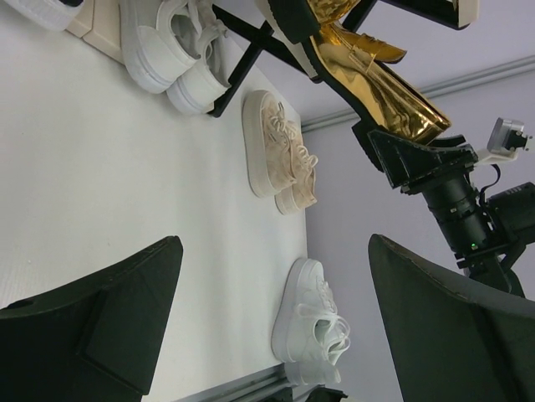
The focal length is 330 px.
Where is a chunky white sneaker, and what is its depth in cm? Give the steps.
Pixel: (159, 33)
Opposite edges: (121, 47), (195, 44)
Apparent size = √((195 − 121)² + (47 − 44)²) = 74 px
Actual size ≈ 9.3 cm
Depth = focal length × actual size ÷ apparent size = 330 × 9.3 ÷ 74 = 41.5 cm
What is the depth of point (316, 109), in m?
1.022
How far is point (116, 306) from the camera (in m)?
0.091
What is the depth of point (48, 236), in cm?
33.2
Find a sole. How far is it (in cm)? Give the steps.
Pixel: (302, 265)
Opposite edges: (280, 359), (301, 259)
Apparent size = √((301 − 280)² + (359 − 259)²) = 102 px
Actual size ≈ 24.6 cm
Depth = focal length × actual size ÷ apparent size = 330 × 24.6 ÷ 102 = 79.6 cm
